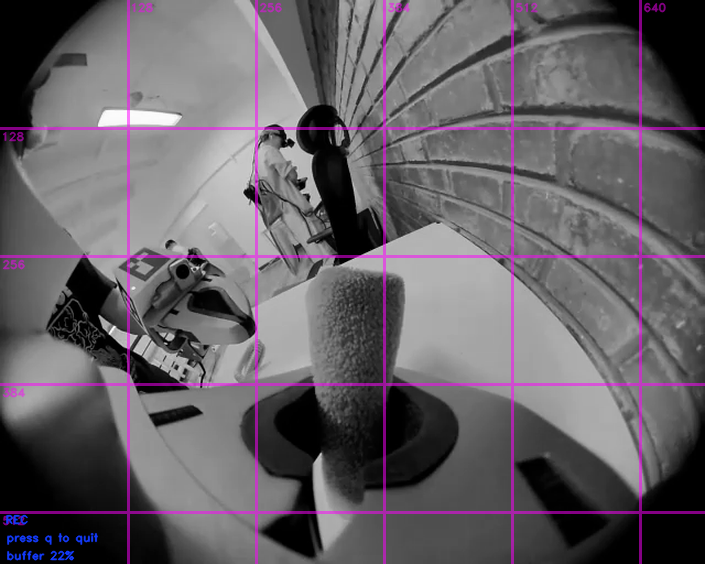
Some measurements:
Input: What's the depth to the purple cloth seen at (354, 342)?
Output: About 2.3 inches
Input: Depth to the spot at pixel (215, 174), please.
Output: About 92.9 inches
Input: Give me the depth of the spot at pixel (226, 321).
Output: About 5.4 inches
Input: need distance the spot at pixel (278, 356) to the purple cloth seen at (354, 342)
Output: About 10.6 inches
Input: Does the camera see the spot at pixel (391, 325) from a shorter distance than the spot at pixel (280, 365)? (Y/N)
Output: Y
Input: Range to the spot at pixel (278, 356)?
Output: About 10.3 inches
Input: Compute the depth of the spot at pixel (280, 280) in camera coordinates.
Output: About 106.9 inches
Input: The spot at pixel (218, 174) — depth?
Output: About 93.7 inches
